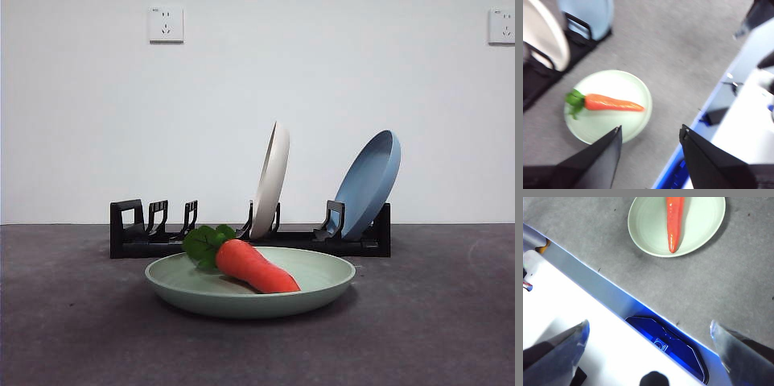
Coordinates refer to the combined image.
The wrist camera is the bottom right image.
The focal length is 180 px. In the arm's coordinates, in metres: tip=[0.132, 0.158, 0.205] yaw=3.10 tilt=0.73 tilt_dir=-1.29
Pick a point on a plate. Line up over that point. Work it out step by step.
Plate: at (648, 224)
Where the gripper would land: (680, 339)
Error right in the image: about -0.060 m
Error up in the image: about 0.247 m
Image right, in the arm's axes = (cos(yaw), sin(yaw)) = (cos(3.10), sin(3.10)) = (-0.999, 0.042)
Image up, in the arm's axes = (-sin(yaw), cos(yaw)) = (-0.042, -0.999)
Move = error right * image right + error up * image up = -0.060 * (-0.999, 0.042) + 0.247 * (-0.042, -0.999) = (0.050, -0.249) m
Target = tip + move = (0.132, 0.158) + (0.050, -0.249) = (0.182, -0.091) m
Distance to move = sqrt(0.050^2 + (-0.249)^2) = 0.254 m
Lined up before the move (within 0.02 m)? 0.254 >= 0.02, so no
